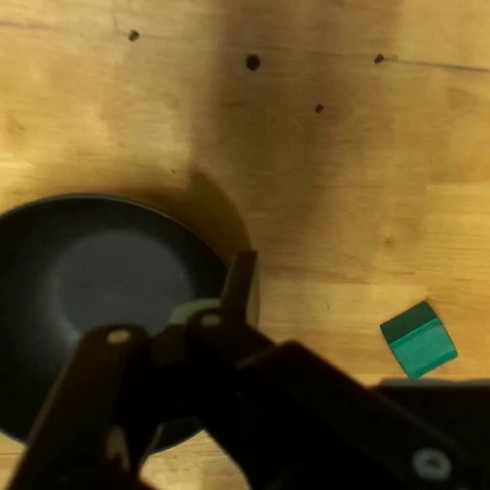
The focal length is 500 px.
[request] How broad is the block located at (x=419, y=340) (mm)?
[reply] Probably around 42 mm.
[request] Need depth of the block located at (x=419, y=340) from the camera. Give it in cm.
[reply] The camera is 35.6 cm from the block located at (x=419, y=340).
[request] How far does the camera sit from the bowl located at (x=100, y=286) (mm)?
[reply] Somewhere near 331 mm.
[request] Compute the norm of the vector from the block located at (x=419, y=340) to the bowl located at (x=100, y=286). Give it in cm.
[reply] Close to 22.2 cm.
